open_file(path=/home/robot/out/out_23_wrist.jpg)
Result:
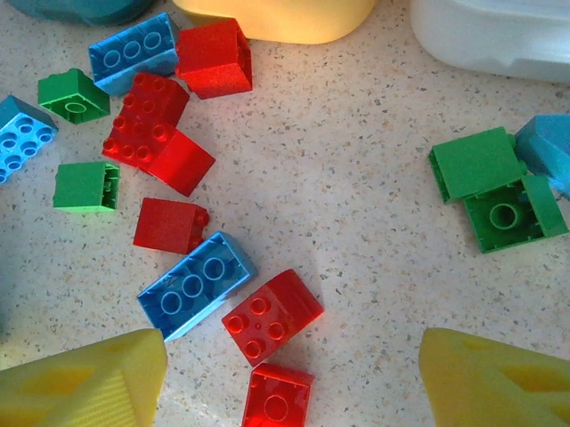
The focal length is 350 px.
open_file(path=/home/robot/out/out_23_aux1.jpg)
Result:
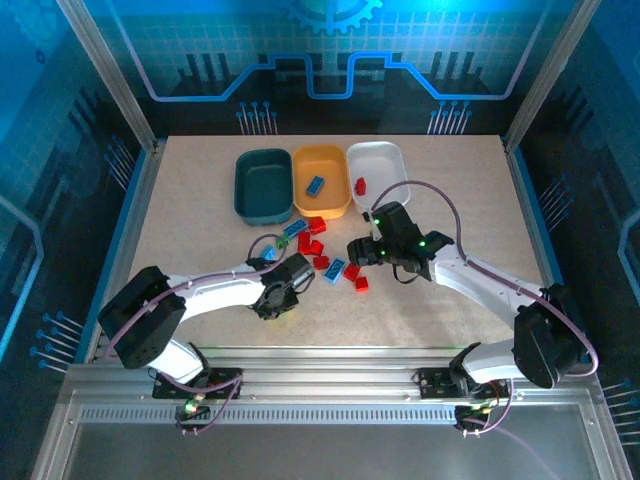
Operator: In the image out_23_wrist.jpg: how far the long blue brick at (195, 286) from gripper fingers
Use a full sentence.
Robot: The straight-line distance between the gripper tips and the long blue brick at (195, 286) is 12.8cm.
